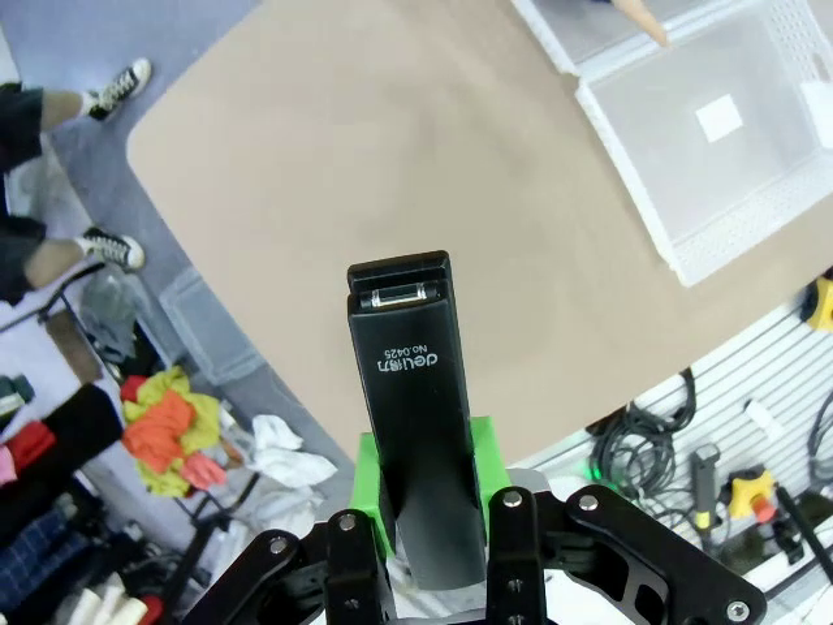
1. Would the black stapler at (x=409, y=391) make it through a 0.041 m-wide passage?
Yes
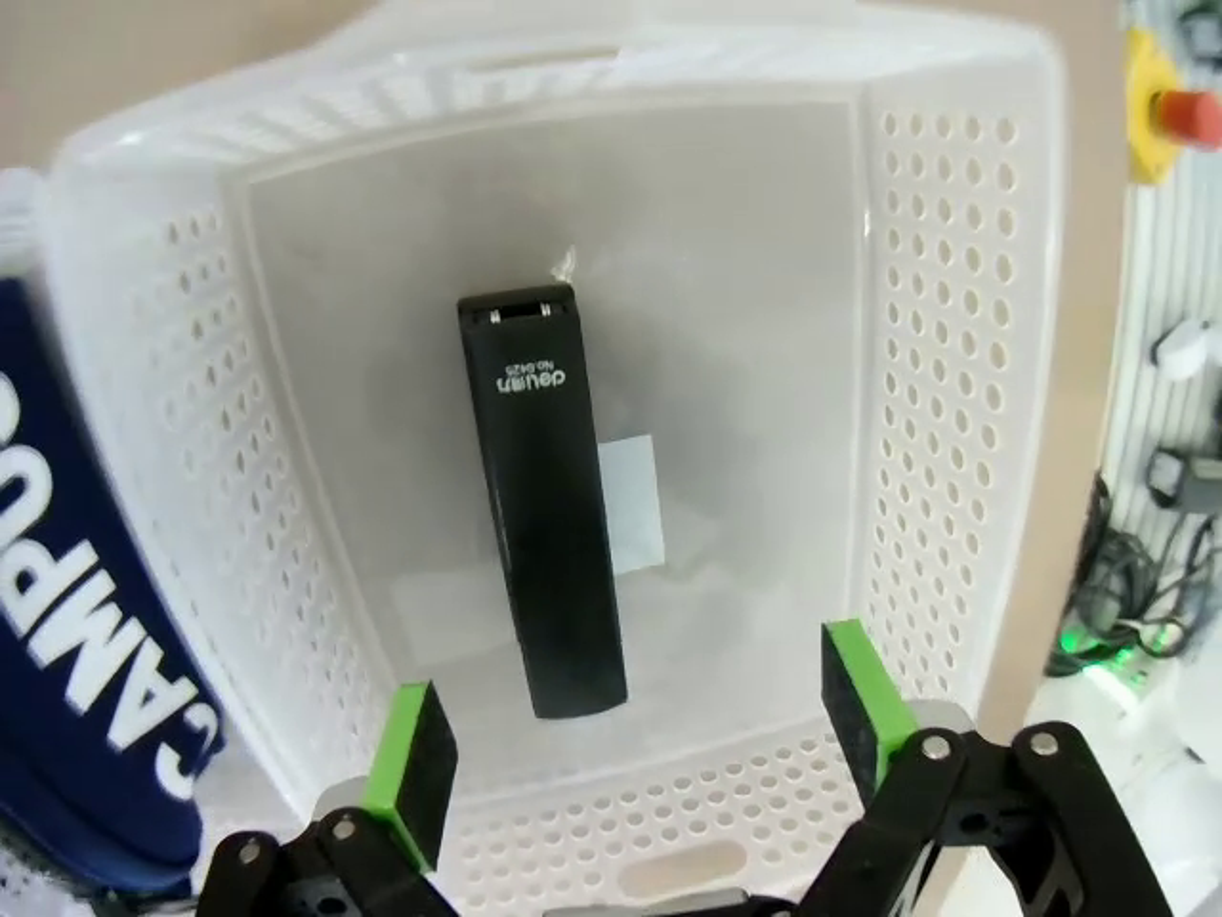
2. Would the stapler at (x=543, y=509) make it through a 0.07 m-wide passage?
Yes
